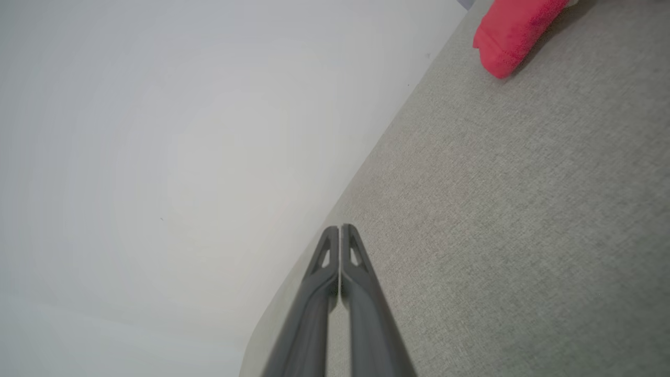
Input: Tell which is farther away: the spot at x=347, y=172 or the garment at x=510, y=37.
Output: the spot at x=347, y=172
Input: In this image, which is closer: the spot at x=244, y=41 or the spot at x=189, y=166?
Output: the spot at x=244, y=41
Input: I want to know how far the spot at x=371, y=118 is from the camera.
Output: roughly 591 mm
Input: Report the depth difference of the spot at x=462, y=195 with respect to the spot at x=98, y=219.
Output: roughly -436 mm
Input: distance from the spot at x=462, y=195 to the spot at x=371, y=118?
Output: roughly 424 mm
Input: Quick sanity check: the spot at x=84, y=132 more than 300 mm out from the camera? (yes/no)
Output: yes
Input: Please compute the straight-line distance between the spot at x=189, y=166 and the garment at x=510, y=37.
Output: roughly 643 mm
